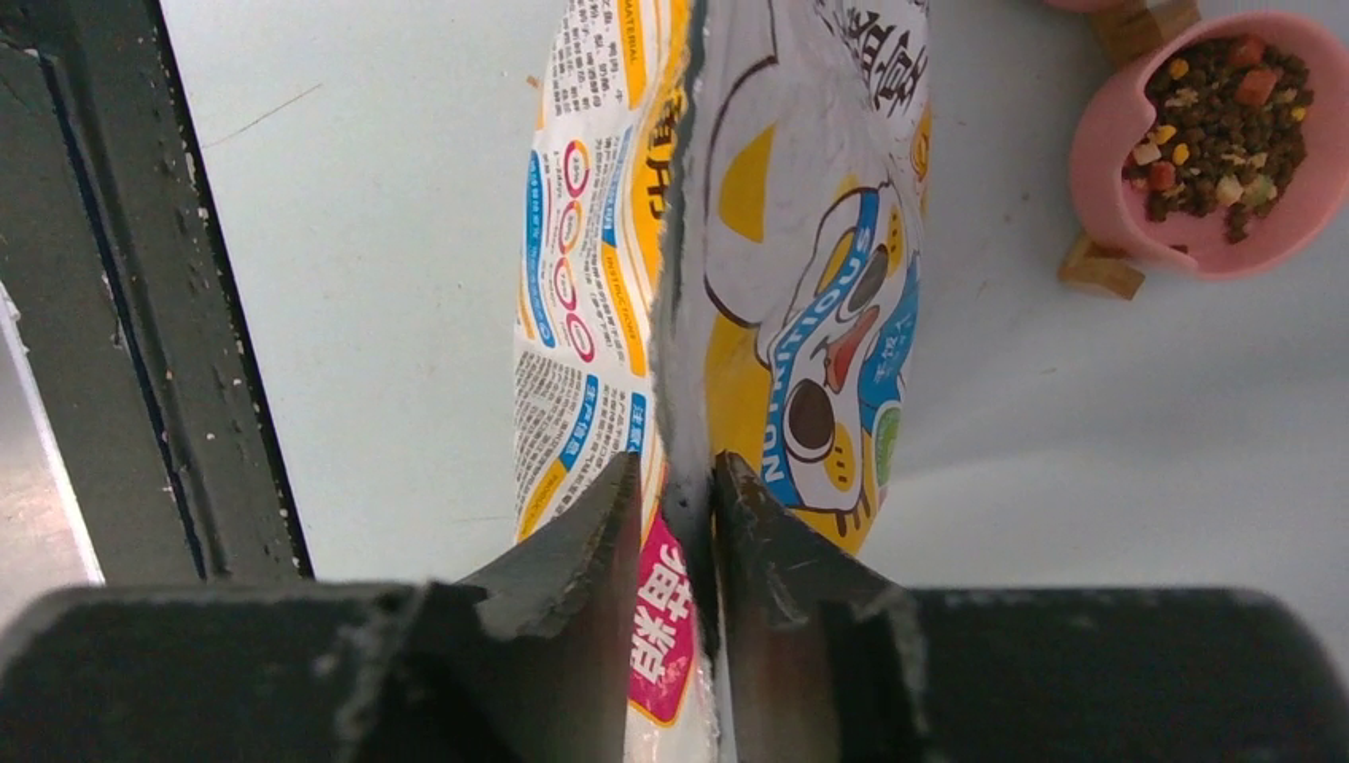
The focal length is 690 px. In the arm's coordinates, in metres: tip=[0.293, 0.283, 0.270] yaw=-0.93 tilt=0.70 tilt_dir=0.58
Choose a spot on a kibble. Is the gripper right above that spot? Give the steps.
Kibble: at (1220, 154)
Where the gripper would land: (677, 462)
Gap right in the image: about 0.289 m
Gap up in the image: about 0.096 m
Image right, in the arm's axes = (cos(yaw), sin(yaw)) = (cos(-0.93), sin(-0.93)) = (0.598, -0.802)
Image up, in the arm's axes = (-sin(yaw), cos(yaw)) = (0.802, 0.598)
Move = gap right * image right + gap up * image up = 0.289 * (0.598, -0.802) + 0.096 * (0.802, 0.598) = (0.250, -0.174) m
Target = tip + move = (0.293, 0.283) + (0.250, -0.174) = (0.543, 0.109) m
Length of the move = sqrt(0.250^2 + (-0.174)^2) = 0.305 m
Lined up (within 0.02 m)? 0.305 >= 0.02, so no
